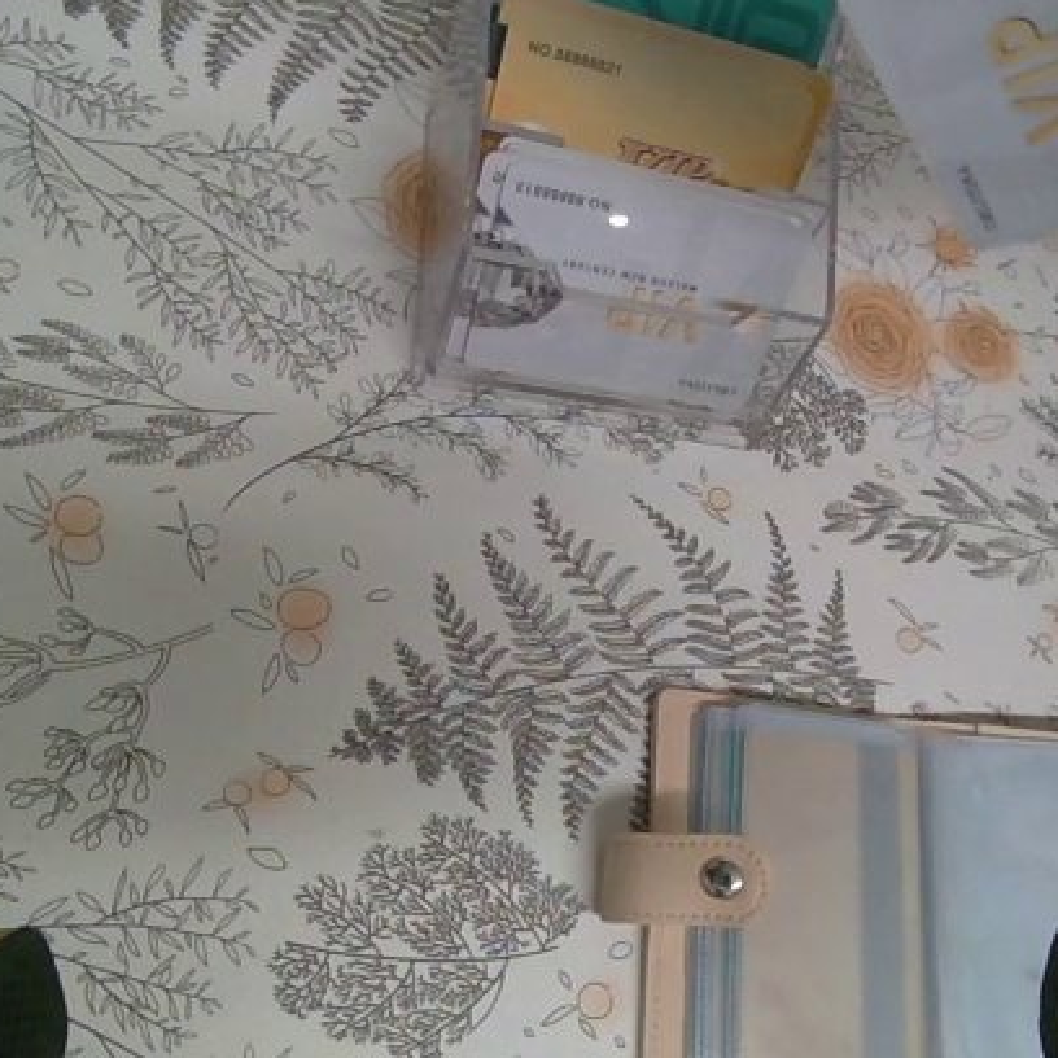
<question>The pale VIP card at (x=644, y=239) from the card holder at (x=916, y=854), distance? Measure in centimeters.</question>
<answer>18.0 cm</answer>
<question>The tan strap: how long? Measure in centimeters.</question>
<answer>4.0 cm</answer>
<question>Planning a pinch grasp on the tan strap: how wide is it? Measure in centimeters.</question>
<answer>2.1 cm</answer>
